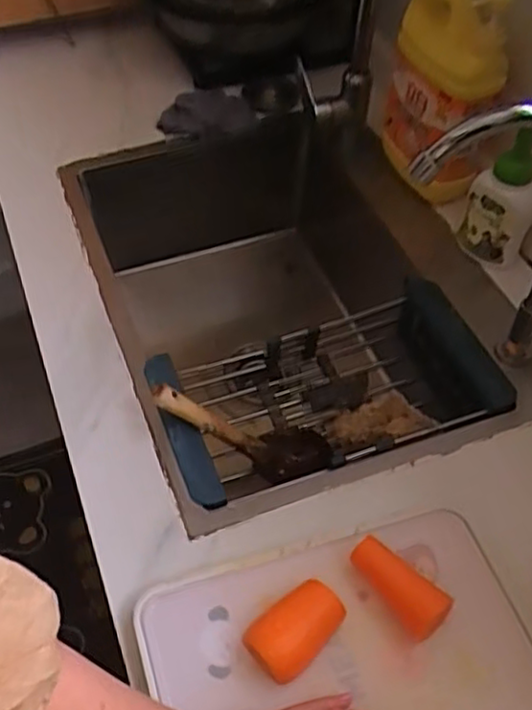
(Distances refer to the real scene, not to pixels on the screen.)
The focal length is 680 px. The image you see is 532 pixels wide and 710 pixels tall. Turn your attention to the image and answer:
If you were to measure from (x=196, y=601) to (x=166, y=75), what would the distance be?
3.083ft

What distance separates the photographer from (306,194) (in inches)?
44.34

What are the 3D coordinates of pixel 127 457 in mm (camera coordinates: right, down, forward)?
(-143, 106, 692)

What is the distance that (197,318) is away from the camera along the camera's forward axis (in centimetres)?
123.4

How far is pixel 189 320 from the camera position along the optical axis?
1231mm

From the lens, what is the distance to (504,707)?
0.526 meters

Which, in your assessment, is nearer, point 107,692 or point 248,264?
point 107,692

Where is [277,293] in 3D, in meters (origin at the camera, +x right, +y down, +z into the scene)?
(0.019, -0.107, 1.255)

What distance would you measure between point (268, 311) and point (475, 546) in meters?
0.733

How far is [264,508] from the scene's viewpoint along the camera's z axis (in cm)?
65.1

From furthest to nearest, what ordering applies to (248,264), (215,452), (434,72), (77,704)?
(248,264), (434,72), (215,452), (77,704)

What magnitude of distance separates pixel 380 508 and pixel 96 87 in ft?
3.064

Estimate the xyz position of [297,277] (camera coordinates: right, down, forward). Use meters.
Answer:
(0.053, -0.132, 1.232)

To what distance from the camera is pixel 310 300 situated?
1255 millimetres

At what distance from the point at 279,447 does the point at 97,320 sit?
267mm

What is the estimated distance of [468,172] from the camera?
902 millimetres

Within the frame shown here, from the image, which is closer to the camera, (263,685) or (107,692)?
(107,692)

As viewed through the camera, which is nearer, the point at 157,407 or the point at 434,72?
the point at 157,407

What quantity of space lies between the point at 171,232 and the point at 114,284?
0.412ft

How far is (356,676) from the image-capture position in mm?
533

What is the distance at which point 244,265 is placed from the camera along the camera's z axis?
3.962ft

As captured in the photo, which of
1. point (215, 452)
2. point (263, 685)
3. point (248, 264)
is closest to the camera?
point (263, 685)

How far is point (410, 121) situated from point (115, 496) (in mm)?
621
